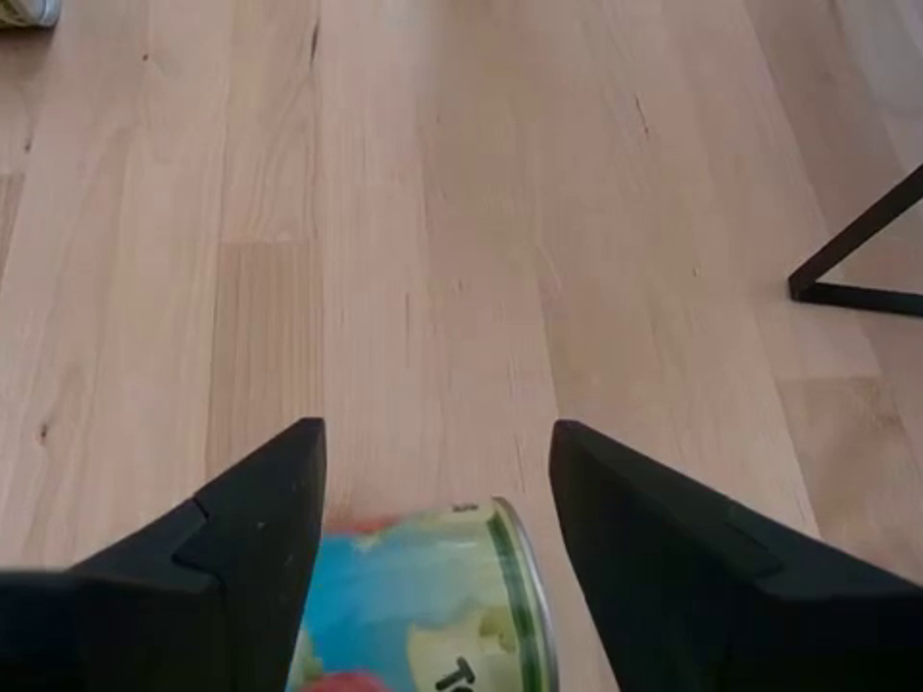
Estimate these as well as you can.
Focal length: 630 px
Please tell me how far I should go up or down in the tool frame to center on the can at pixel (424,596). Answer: It's 6.5 cm down.
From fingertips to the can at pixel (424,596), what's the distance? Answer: 7.4 cm from the fingertips.
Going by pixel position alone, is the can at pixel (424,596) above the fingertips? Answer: No.
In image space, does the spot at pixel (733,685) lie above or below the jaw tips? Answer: The spot at pixel (733,685) appears below the jaw tips in the frame.
